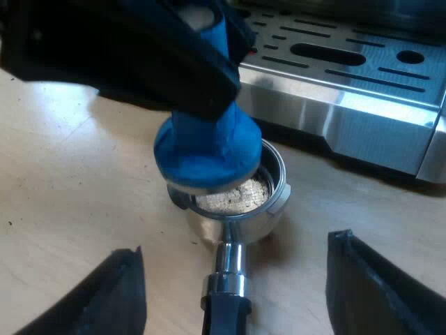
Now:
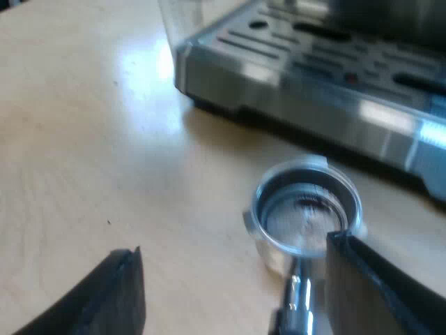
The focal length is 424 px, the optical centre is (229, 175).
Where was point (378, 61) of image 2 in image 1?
[277, 35]
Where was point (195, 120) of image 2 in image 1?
[100, 108]
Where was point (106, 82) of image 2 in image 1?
[1, 77]
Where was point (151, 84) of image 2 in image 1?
hidden
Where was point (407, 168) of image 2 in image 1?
[311, 135]
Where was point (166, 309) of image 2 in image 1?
hidden
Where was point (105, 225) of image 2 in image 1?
[7, 226]
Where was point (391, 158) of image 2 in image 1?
[296, 126]
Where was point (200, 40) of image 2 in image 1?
hidden
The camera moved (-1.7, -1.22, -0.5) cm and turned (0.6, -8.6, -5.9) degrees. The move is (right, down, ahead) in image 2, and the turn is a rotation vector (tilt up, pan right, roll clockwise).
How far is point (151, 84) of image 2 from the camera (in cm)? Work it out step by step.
In image 1: hidden, so can't triangulate
Depth ≈ 45.0 cm
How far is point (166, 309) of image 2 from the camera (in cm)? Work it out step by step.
In image 1: hidden, so can't triangulate
Depth ≈ 26.3 cm
